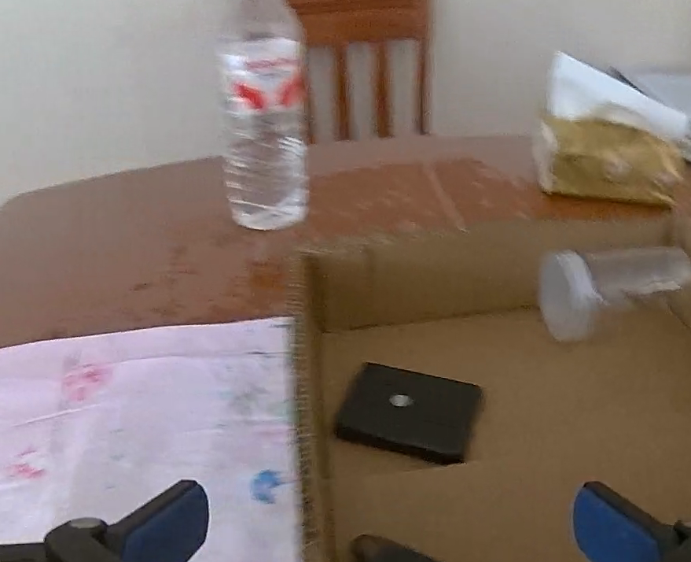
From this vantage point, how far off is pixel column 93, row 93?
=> 1152 millimetres
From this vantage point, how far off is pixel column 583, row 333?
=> 319 millimetres
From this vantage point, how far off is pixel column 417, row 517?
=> 243 millimetres
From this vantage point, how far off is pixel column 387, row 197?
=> 521 millimetres
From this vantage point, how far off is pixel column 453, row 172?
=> 558 millimetres
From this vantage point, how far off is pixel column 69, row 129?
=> 1185 millimetres
